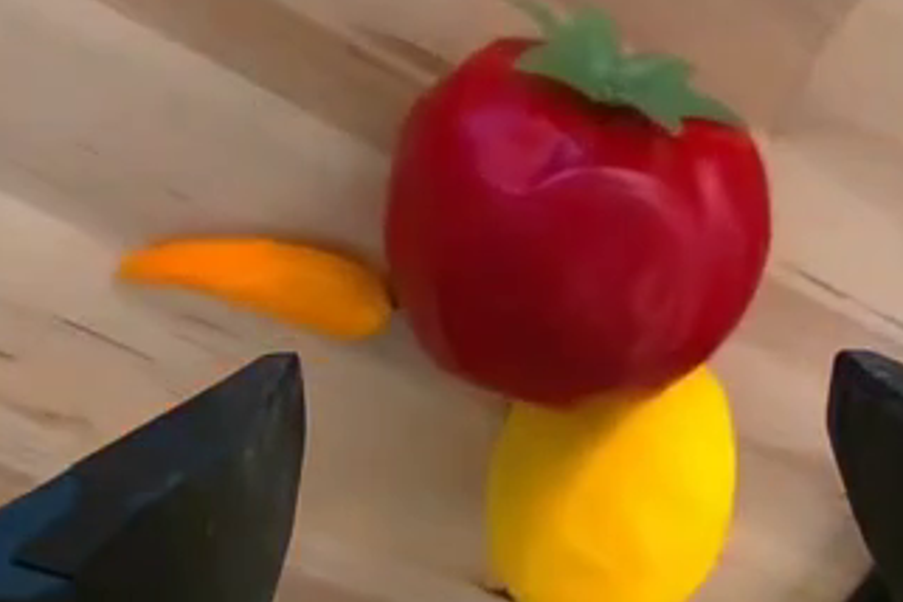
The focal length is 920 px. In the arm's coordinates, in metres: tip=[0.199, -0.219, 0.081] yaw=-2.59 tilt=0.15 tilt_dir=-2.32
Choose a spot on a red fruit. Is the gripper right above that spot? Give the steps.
Red fruit: pixel (578, 195)
Where the gripper would land: (529, 277)
Error right in the picture ≈ 0.008 m
Error up in the picture ≈ 0.014 m
Picture right, in the arm's axes = (cos(yaw), sin(yaw)) = (cos(-2.59), sin(-2.59)) = (-0.852, -0.524)
Picture up, in the arm's axes = (-sin(yaw), cos(yaw)) = (0.524, -0.852)
Move = error right × picture right + error up × picture up = 0.008 × (-0.852, -0.524) + 0.014 × (0.524, -0.852) = (0.001, -0.016) m
Goal = tip + move = (0.199, -0.219) + (0.001, -0.016) = (0.200, -0.235) m
Length of the move = √(0.001² + (-0.016)²) = 0.016 m
Lined up (within 0.02 m)? 0.016 < 0.02, so yes
